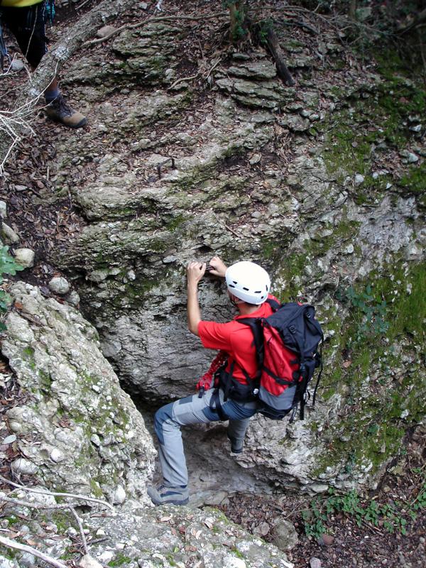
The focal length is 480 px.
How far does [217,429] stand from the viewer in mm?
5773

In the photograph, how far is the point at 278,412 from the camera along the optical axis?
4.27 m

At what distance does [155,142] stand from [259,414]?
10.8 ft

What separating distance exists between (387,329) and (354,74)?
3372mm

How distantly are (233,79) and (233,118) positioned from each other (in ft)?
1.72

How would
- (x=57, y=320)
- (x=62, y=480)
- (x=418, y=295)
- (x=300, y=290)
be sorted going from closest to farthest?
(x=62, y=480) < (x=57, y=320) < (x=300, y=290) < (x=418, y=295)

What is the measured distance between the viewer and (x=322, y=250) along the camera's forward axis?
226 inches

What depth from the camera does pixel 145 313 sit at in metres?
5.00

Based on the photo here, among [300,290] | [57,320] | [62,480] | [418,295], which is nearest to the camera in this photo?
[62,480]

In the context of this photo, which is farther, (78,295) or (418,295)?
(418,295)

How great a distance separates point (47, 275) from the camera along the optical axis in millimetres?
4645

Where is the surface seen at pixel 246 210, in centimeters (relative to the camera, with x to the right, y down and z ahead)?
(37, -80, 525)

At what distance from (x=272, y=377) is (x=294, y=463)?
90.3 inches

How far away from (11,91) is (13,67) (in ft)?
2.11

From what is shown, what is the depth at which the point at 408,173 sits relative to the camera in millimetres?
6363

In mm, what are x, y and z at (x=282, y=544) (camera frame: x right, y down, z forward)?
(846, 3182, 5891)

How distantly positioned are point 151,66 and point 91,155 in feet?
4.75

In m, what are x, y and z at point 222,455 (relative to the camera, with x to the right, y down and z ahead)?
(0.12, 2.13, 5.98)

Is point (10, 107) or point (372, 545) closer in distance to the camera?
point (10, 107)

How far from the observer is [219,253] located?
504 cm

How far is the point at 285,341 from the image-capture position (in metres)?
3.91

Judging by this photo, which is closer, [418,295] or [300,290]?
[300,290]

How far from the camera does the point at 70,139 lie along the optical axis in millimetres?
5098
